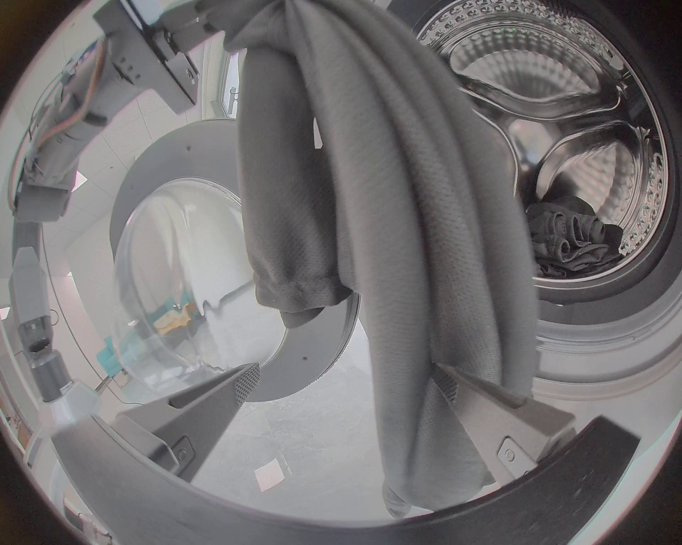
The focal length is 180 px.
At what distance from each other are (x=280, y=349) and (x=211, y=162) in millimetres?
248

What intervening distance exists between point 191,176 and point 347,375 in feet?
2.069

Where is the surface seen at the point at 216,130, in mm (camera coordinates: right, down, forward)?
(-145, -165, 155)

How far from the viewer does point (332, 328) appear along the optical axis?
0.221 meters

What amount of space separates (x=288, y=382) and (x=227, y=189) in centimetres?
27.7

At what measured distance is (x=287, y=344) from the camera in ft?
0.752

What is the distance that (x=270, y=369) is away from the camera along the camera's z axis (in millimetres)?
241

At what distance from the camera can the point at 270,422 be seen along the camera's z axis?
1.546ft

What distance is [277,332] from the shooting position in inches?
8.43

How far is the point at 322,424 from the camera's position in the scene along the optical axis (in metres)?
0.415

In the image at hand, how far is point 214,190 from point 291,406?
0.635 m

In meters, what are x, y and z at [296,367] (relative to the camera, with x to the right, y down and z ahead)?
(-0.064, 0.136, 0.241)

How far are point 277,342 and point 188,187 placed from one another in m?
0.225

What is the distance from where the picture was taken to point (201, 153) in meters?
0.162

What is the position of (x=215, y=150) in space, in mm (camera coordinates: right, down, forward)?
(-146, -139, 163)

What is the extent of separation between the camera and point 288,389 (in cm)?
25.4

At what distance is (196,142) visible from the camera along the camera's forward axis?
157 mm
